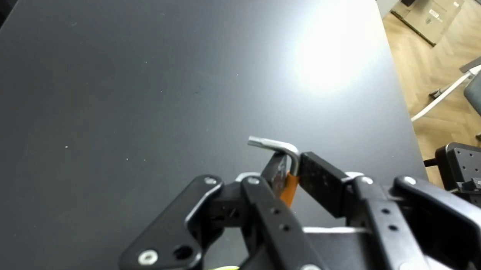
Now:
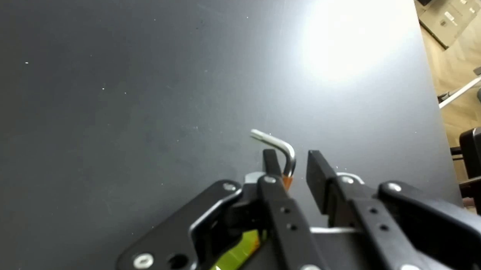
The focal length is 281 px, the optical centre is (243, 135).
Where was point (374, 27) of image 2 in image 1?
[349, 63]
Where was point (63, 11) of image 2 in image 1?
[88, 97]
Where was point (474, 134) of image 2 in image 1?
[447, 151]
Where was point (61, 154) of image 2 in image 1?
[101, 219]
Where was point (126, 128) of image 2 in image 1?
[148, 190]
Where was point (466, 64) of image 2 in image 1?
[455, 59]
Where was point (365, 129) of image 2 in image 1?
[347, 160]
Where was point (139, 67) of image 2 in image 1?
[153, 135]
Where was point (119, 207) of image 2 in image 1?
hidden
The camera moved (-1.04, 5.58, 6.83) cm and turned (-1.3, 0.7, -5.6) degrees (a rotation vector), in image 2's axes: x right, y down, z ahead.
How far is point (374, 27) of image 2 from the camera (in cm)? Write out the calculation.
Same point in image 1: (349, 63)
Lens distortion: small
Corrected for the turn = (349, 63) rotated by (1.3, -0.7, 5.6) degrees = (353, 67)
Parallax in y = 67 - 27 = 40 px
Pixels from centre = 67 - 135 = -68 px
Depth = (focal length * move down - pixels from centre * move ahead) / parallax = (281 * 5.58 - (-68) * 6.83) / 40 = (1567.98 - (-464.44)) / 40 = 2032.42 / 40 = 50.8 cm
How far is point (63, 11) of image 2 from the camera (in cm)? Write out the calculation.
Same point in image 1: (88, 97)
Lens distortion: small
Corrected for the turn = (88, 97) rotated by (1.3, -0.7, 5.6) degrees = (88, 75)
Parallax in y = 75 - 11 = 64 px
Pixels from centre = 75 - 135 = -60 px
Depth = (focal length * move down - pixels from centre * move ahead) / parallax = (281 * 5.58 - (-60) * 6.83) / 64 = (1567.98 - (-409.8)) / 64 = 1977.78 / 64 = 30.9 cm
